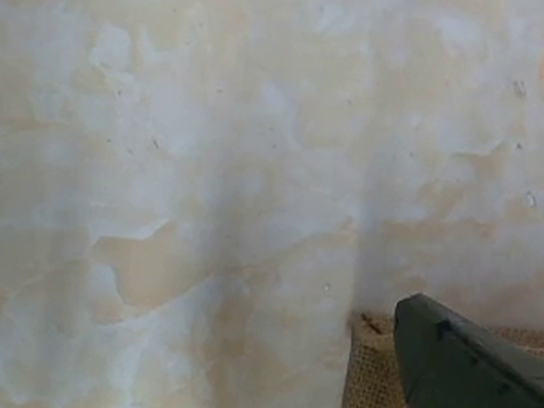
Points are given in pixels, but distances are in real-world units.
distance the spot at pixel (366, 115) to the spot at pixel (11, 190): 14.0 centimeters
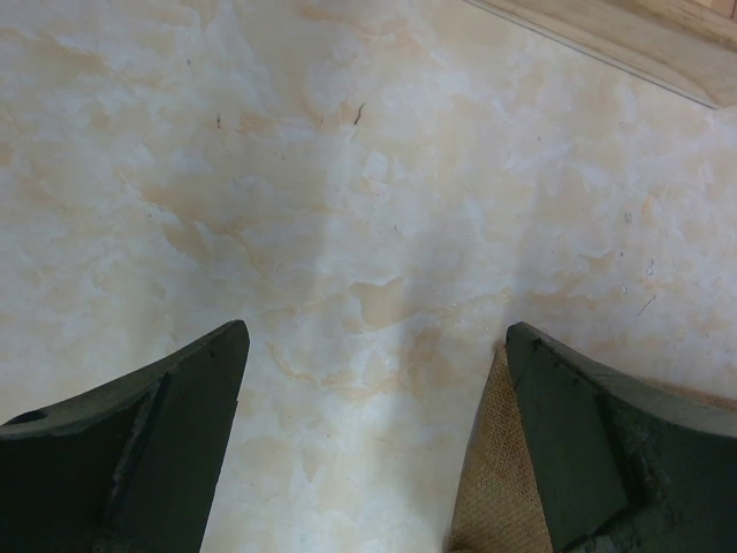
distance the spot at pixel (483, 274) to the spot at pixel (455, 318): 3.2 centimeters
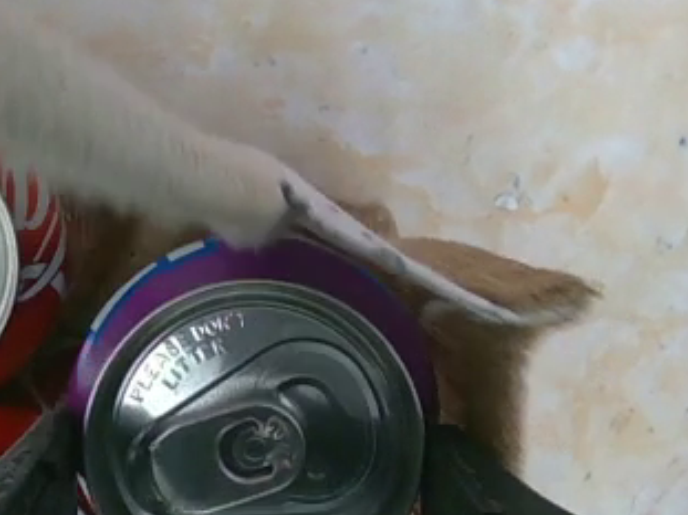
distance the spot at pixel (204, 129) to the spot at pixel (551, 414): 15.2 centimeters
